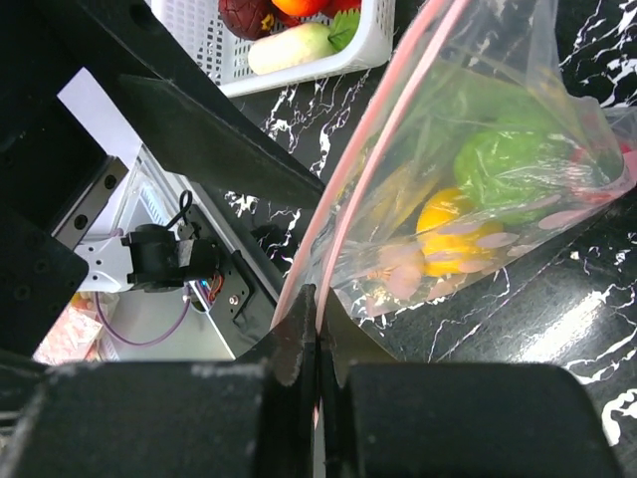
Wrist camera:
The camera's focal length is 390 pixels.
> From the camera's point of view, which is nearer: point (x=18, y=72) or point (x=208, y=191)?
point (x=18, y=72)
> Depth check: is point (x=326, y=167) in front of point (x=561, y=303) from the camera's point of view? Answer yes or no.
no
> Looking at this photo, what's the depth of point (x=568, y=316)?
about 322 millimeters
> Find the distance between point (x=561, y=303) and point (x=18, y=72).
about 372 millimeters
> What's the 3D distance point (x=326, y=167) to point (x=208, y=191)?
about 245 millimeters
